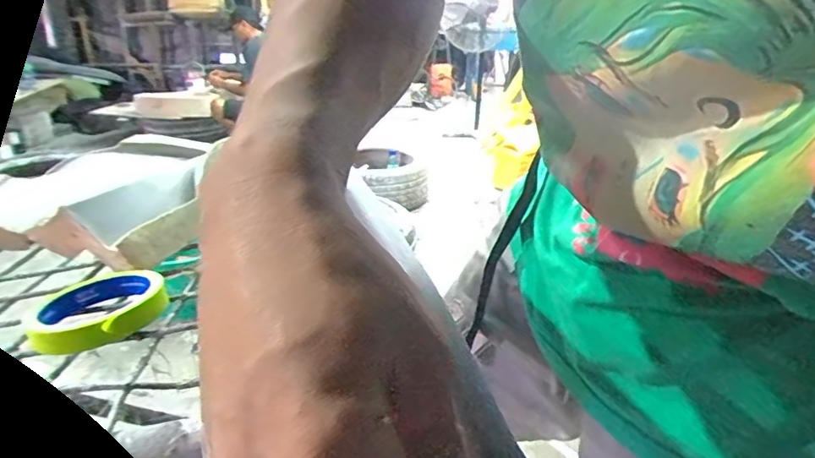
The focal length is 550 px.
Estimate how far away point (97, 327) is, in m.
0.401
